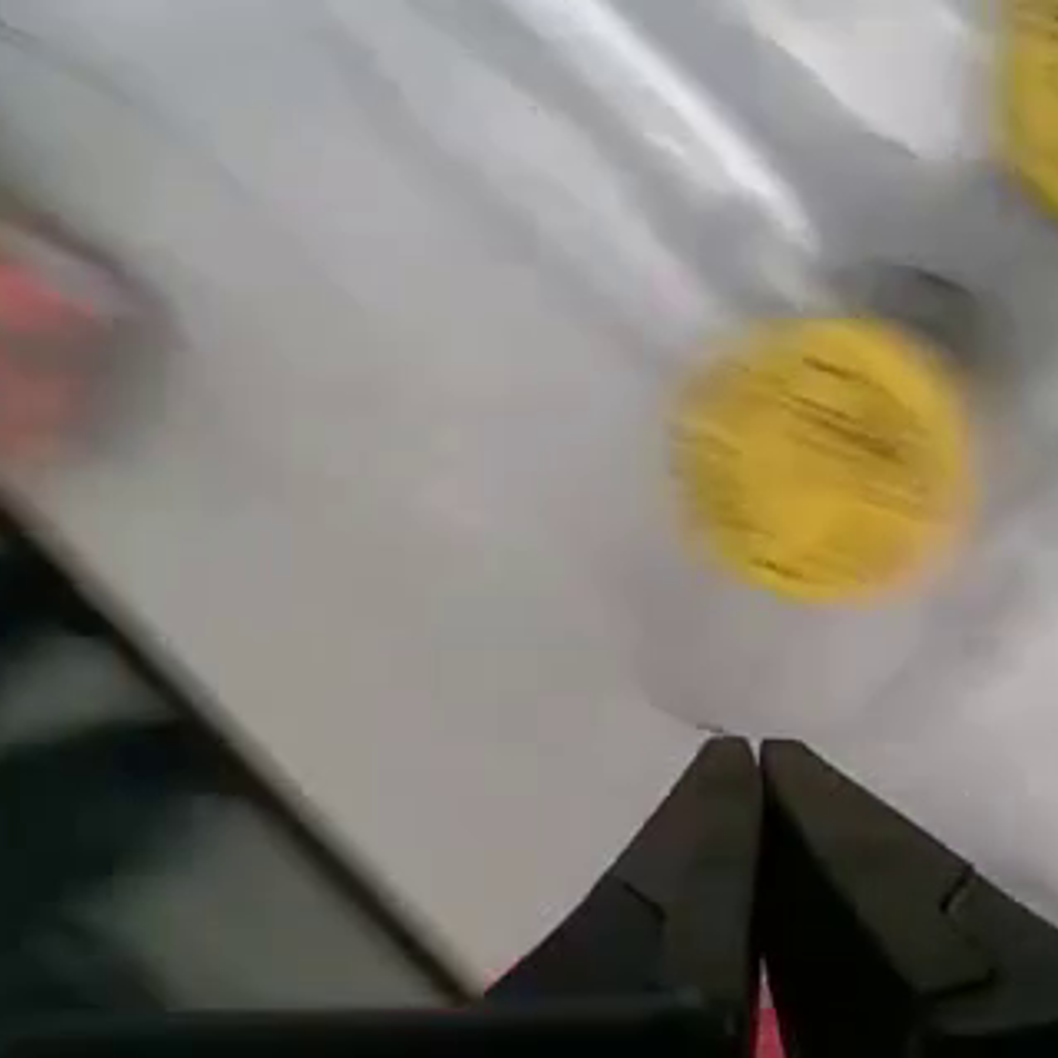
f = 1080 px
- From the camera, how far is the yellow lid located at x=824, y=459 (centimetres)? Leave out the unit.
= 17.5
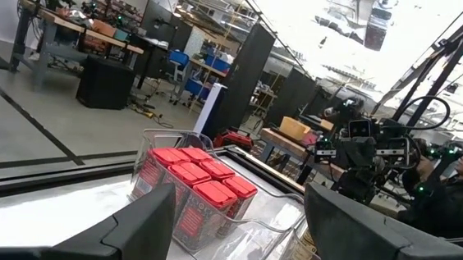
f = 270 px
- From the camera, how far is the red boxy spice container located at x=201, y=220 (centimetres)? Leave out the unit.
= 34.5
